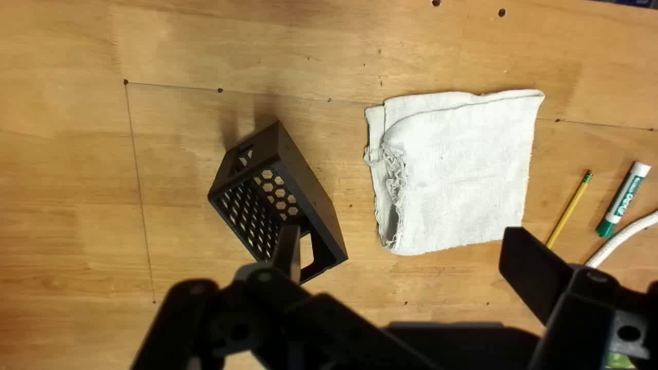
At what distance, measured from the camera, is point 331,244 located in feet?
1.24

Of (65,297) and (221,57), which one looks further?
(65,297)

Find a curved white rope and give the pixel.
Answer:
(617,240)

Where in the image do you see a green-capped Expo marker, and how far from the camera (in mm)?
[623, 201], 549 mm

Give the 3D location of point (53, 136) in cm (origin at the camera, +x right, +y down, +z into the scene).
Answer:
(-31.9, -5.8, 43.3)

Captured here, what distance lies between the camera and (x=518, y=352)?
86 mm

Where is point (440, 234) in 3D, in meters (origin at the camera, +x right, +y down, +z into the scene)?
(0.153, 0.065, 0.523)

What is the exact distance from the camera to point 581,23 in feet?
1.49

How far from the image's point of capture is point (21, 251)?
0.48m

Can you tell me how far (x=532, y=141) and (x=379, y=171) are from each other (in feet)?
0.68

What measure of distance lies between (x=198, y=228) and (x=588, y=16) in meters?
0.55

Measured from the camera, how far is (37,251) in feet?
1.60

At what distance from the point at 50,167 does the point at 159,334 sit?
465 mm

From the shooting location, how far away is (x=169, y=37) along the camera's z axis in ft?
1.34

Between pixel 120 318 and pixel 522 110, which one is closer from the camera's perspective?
pixel 522 110

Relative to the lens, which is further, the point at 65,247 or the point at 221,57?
the point at 65,247

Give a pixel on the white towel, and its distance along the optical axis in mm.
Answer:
[458, 175], 504 mm

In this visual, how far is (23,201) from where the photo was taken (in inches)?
18.09

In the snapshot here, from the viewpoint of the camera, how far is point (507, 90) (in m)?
0.47

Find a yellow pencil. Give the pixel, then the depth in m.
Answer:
(568,210), 0.557 m

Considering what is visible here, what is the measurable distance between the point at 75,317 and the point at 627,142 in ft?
2.67
